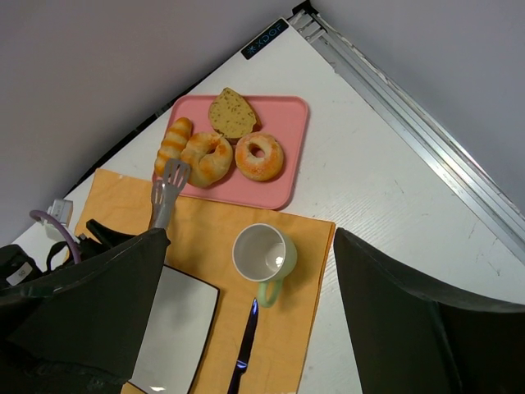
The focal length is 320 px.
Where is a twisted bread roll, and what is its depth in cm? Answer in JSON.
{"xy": [174, 143], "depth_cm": 64.1}
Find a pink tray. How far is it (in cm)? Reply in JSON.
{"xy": [283, 114], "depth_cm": 60.8}
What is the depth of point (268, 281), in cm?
45.2
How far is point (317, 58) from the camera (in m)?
0.616
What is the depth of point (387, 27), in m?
0.492
